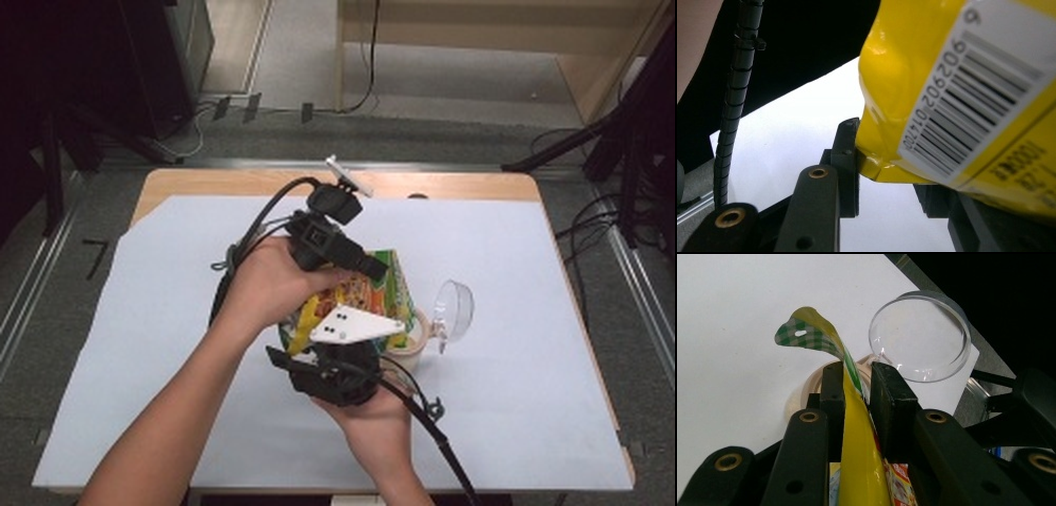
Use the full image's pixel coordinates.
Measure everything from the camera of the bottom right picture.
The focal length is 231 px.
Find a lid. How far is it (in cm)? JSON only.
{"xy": [918, 335], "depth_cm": 18.9}
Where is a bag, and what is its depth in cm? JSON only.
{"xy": [859, 453], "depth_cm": 8.0}
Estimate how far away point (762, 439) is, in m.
0.257
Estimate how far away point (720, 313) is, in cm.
27.3
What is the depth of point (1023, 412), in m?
0.372
